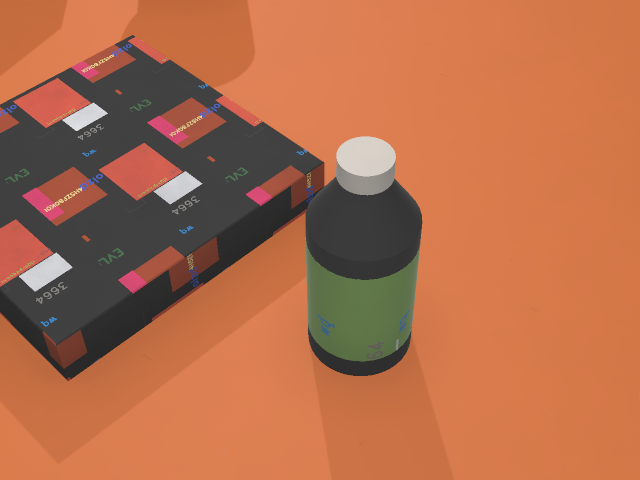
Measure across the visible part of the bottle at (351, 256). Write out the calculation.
True size ≈ 6.0 cm
Opposite edges: (306, 256), (418, 256)
Size in the image = 418 - 306 = 112 px
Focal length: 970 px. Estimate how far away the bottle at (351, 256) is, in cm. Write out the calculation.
Depth = focal length · true size / size in the image = 970 · 6.0 / 112 = 52.0 cm
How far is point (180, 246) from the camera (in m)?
0.600
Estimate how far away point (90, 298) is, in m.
0.572
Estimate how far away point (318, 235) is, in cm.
51.0
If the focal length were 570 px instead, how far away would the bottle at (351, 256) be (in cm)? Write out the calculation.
Depth = focal length · true size / size in the image = 570 · 6.0 / 112 = 30.5 cm
